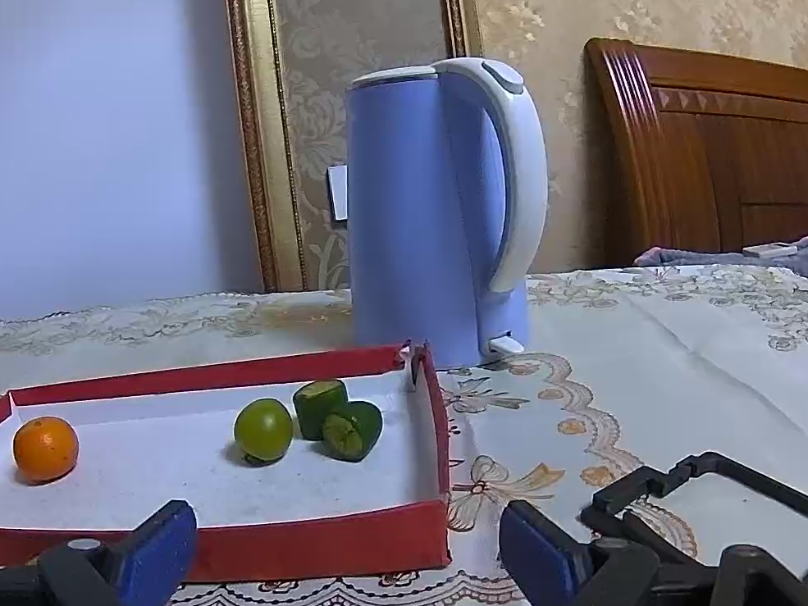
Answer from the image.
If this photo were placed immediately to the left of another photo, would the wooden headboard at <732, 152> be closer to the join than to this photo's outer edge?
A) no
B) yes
B

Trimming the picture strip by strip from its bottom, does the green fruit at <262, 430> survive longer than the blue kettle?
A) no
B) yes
A

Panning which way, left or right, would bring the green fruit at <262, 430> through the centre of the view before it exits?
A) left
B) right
A

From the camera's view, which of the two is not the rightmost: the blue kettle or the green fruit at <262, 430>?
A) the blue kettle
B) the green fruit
B

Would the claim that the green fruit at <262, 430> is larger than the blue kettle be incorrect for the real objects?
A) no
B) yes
B

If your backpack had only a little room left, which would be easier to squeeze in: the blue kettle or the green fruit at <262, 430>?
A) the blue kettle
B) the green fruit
B

